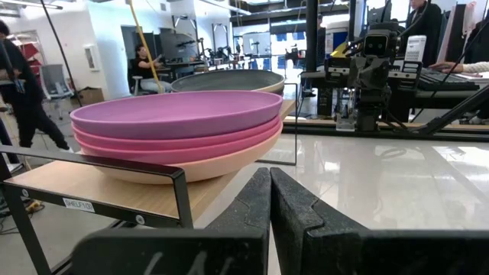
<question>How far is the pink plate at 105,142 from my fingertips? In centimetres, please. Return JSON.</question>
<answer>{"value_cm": 12.2}</answer>
